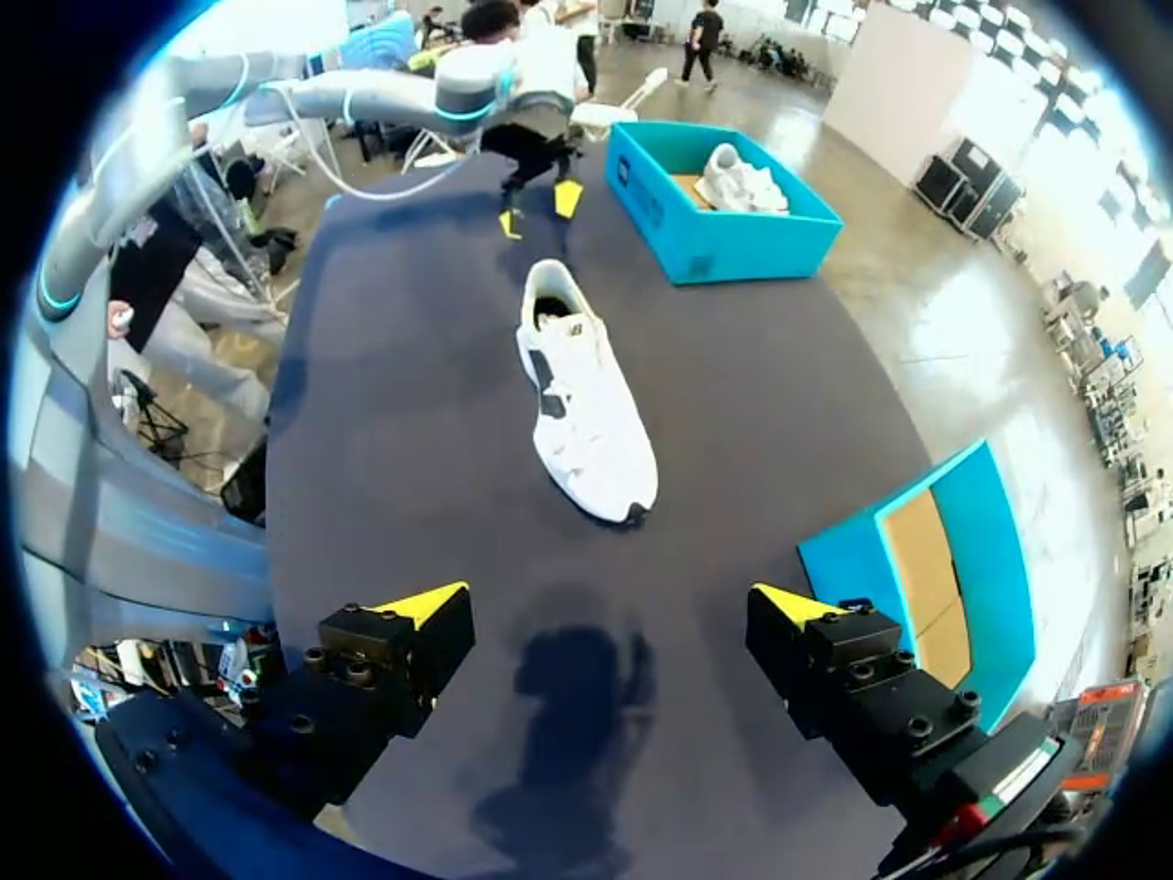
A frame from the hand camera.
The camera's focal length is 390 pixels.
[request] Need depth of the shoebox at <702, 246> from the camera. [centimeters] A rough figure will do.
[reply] 48 cm
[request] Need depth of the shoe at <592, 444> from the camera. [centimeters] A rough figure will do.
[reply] 36 cm
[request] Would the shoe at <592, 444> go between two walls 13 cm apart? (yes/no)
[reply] yes
